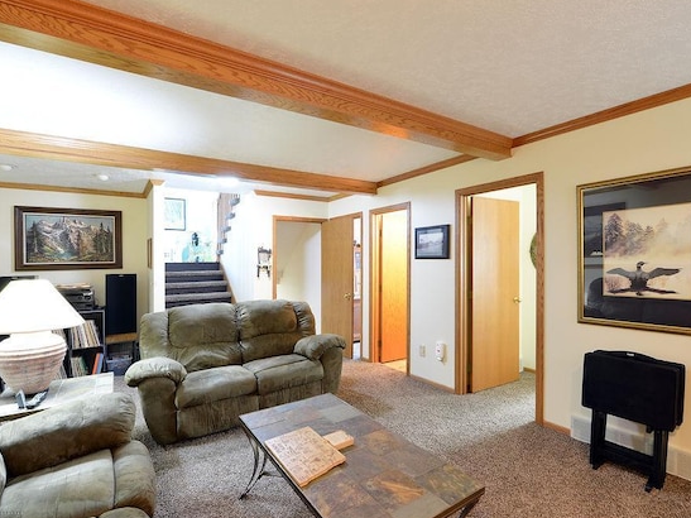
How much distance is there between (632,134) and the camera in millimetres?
2384

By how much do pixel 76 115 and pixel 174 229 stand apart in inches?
224

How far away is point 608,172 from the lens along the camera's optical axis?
2.50 metres

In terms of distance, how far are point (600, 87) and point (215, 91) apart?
2.24 meters

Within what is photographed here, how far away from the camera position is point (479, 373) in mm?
3724

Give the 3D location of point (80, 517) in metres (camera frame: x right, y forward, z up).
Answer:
(-0.97, 1.34, -0.95)

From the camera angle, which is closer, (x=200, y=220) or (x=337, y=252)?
(x=337, y=252)

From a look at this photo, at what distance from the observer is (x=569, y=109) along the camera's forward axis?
2.46 meters

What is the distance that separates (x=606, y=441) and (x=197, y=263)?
6.15 metres

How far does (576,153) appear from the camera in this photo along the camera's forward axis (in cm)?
268

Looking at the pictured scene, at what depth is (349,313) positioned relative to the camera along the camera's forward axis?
511 cm

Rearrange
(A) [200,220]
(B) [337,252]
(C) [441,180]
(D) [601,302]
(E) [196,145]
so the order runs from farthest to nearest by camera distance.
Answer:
1. (A) [200,220]
2. (B) [337,252]
3. (C) [441,180]
4. (E) [196,145]
5. (D) [601,302]

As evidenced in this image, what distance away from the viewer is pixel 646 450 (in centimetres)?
231

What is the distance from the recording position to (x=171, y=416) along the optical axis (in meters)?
2.62

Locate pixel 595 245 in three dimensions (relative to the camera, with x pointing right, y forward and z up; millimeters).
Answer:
(1806, 2556, 95)

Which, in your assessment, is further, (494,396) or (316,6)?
(494,396)

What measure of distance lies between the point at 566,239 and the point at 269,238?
12.4ft

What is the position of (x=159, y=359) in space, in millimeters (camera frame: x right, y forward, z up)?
(-1418, 2777, -769)

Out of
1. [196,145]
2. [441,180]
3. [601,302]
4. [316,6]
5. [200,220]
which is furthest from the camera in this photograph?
[200,220]

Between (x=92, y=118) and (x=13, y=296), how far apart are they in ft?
4.25

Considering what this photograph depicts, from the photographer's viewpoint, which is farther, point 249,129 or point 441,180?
point 441,180

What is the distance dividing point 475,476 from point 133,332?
180 inches

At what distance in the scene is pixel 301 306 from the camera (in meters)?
4.00
